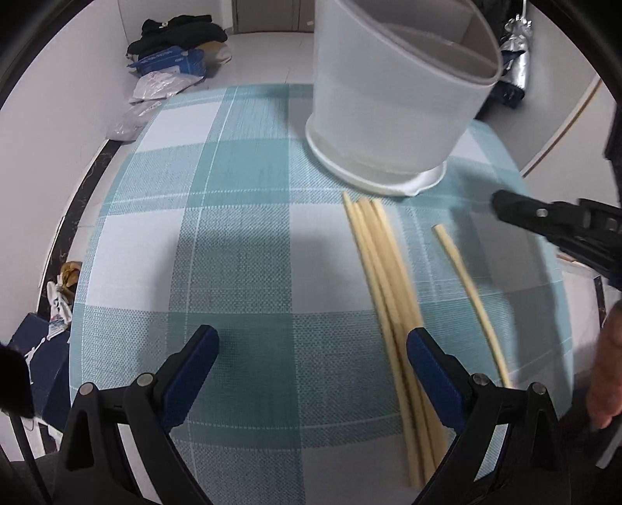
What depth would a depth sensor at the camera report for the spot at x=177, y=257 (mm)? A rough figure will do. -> about 130 millimetres
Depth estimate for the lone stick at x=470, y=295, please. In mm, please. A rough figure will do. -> about 135 millimetres
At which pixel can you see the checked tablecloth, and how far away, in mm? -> x=241, y=249, 136 millimetres
